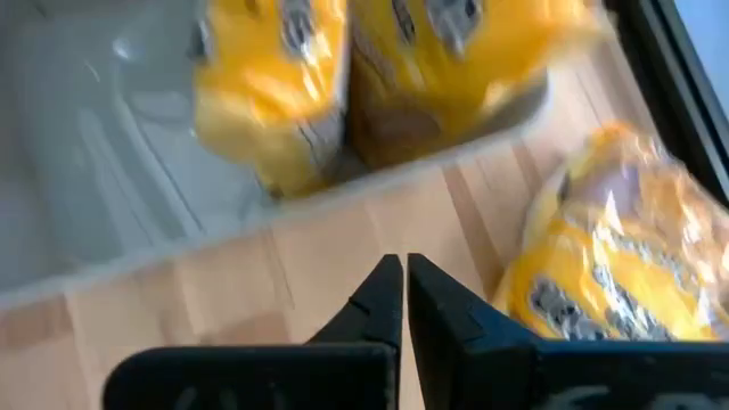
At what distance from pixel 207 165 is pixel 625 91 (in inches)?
9.54

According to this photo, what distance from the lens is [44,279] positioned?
154mm

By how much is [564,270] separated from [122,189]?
0.655 ft

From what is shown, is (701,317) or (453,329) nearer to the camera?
(453,329)

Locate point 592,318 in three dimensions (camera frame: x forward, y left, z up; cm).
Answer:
(15.9, -9.6, -4.9)

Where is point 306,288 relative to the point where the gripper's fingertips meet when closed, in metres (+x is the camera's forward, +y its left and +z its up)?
(0.063, 0.041, -0.020)

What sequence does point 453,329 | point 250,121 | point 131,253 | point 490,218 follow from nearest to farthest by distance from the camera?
point 453,329, point 250,121, point 131,253, point 490,218

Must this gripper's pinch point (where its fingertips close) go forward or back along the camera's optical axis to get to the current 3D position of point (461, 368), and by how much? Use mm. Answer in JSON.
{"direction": "back", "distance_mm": 51}

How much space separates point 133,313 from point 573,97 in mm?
254

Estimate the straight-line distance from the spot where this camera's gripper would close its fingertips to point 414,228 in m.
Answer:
0.078

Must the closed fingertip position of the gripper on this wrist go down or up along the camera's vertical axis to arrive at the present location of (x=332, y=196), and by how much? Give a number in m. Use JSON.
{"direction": "up", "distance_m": 0.023}

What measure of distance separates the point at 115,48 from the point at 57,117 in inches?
1.63

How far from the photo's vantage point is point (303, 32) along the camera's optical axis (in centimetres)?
10.7

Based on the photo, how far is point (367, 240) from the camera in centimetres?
18.1

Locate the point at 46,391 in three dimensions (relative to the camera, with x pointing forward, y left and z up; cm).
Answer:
(14.8, 13.2, -7.5)

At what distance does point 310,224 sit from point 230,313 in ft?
0.175

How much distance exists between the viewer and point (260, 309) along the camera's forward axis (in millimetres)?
168

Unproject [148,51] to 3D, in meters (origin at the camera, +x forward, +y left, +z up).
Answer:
(0.175, 0.107, 0.074)

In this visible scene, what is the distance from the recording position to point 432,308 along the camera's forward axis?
0.239ft

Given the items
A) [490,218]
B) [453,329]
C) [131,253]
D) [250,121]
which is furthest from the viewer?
[490,218]

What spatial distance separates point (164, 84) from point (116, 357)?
0.405 feet

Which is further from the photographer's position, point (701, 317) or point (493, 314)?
point (701, 317)

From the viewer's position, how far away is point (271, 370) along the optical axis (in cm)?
3.5

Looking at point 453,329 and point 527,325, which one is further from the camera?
point 527,325

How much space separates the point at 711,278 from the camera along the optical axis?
0.547 ft

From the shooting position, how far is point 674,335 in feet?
0.531

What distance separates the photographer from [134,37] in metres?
0.175
